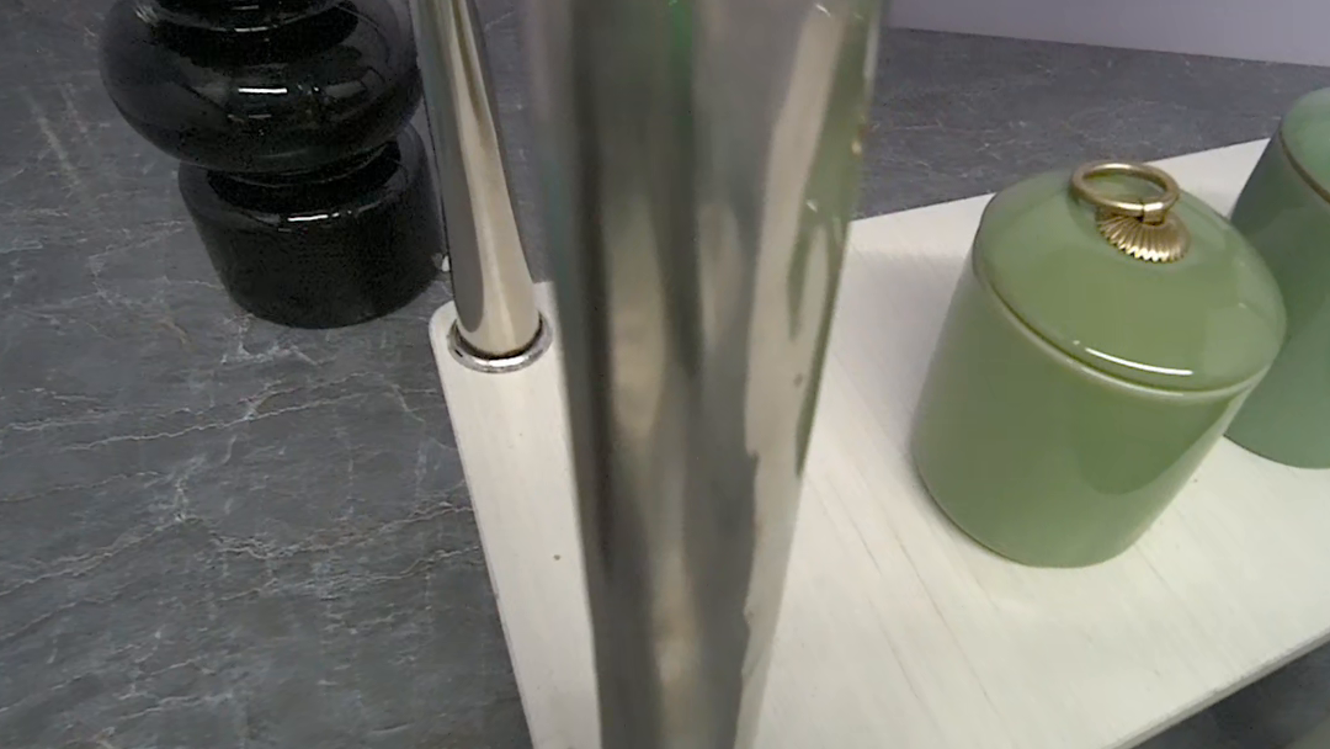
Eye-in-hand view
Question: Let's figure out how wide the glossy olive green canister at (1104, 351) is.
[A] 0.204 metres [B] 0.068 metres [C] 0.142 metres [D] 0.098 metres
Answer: [B]

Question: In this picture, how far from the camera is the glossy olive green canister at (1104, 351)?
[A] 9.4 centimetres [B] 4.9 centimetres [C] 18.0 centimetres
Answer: [C]

